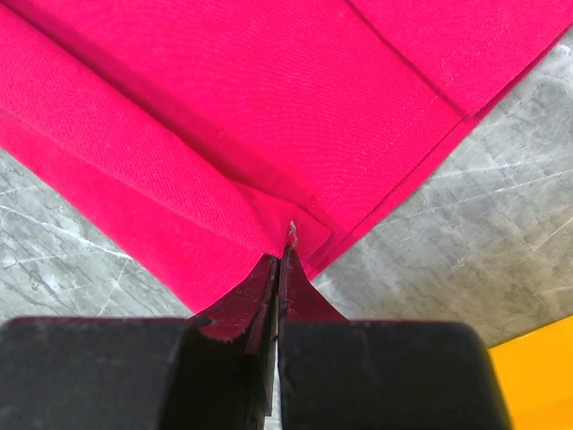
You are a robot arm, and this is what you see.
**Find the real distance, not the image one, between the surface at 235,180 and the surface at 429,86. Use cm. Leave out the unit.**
9.3

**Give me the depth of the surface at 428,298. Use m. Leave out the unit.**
0.172

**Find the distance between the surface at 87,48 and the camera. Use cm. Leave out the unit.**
15.7

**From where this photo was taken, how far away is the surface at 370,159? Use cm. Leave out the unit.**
15.4

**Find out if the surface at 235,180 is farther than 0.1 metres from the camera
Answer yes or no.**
Yes.

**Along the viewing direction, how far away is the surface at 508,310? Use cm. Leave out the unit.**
16.6

